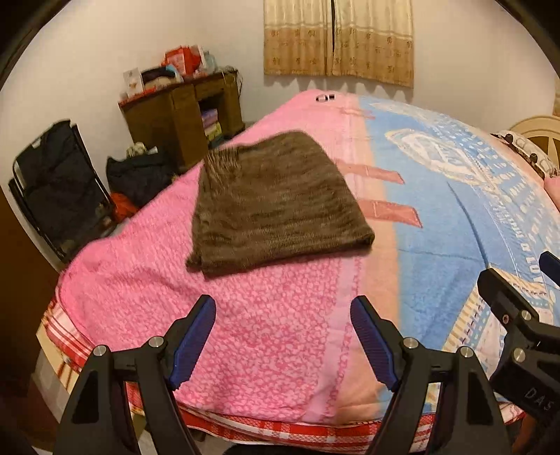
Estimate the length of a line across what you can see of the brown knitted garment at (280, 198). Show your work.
Actual size ≈ 19.3 cm
Edge pixels: (192, 215), (348, 186)
Size in pixels = √((348 - 192)² + (215 - 186)²) = 159 px
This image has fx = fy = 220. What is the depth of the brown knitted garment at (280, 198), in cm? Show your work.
Distance = focal length · actual size / size in pixels = 220 · 19.3 / 159 = 26.7 cm
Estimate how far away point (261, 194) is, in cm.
26.2
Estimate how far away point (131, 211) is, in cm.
122.5
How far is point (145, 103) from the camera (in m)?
1.076
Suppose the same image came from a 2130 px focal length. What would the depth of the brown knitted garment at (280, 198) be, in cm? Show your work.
Distance = focal length · actual size / size in pixels = 2130 · 19.3 / 159 = 258.5 cm
